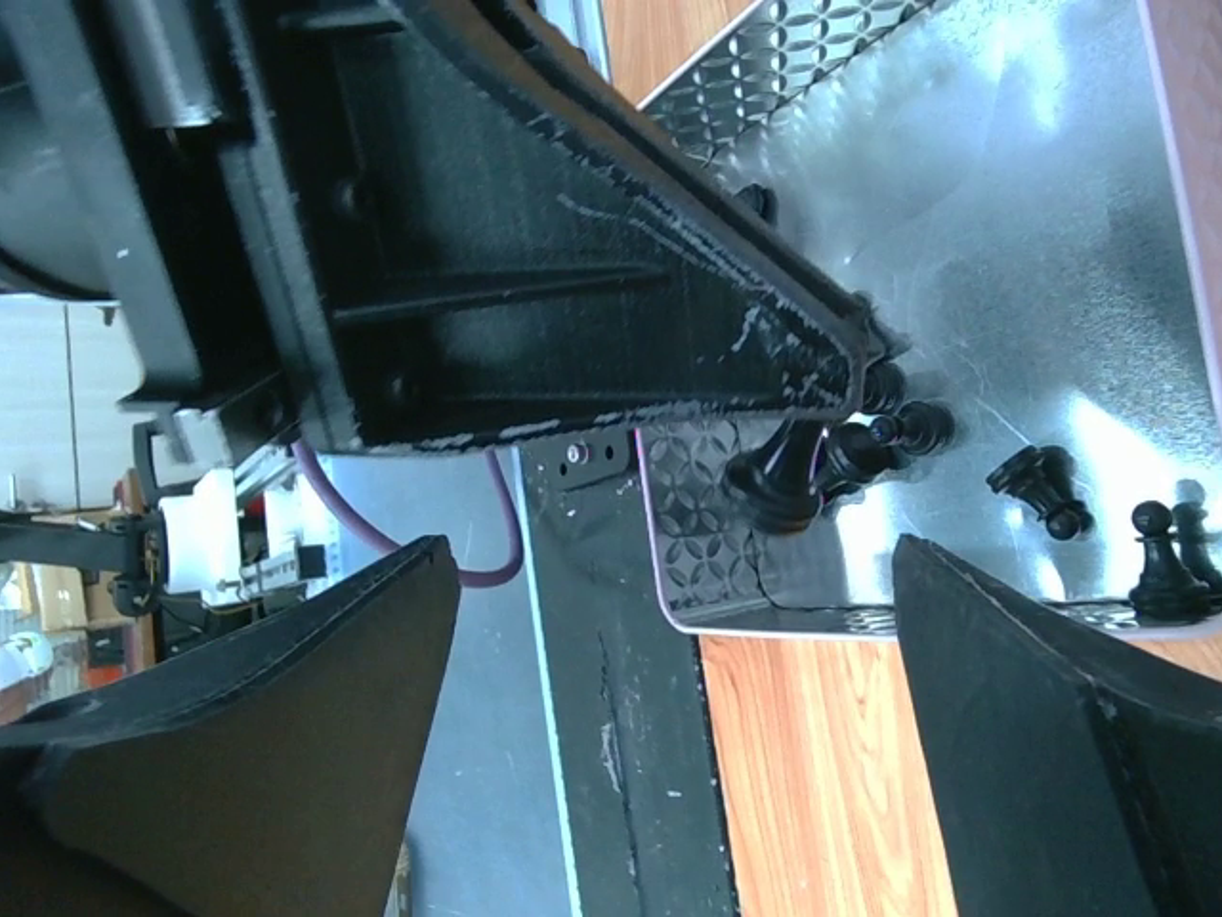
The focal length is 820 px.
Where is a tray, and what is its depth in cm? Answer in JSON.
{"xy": [1001, 148], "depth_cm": 21.8}
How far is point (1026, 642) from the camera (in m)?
0.09
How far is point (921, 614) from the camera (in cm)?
12.9
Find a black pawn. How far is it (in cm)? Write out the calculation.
Location: (1024, 482)
Endpoints: (1008, 459), (1071, 538)
Size in the image = √((1071 - 1008)² + (538 - 459)²) = 101 px
Real size ≈ 2.5 cm
Distance from the camera = focal length · real size / size in the image = 820 · 2.5 / 101 = 20.3 cm
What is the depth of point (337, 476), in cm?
69.5
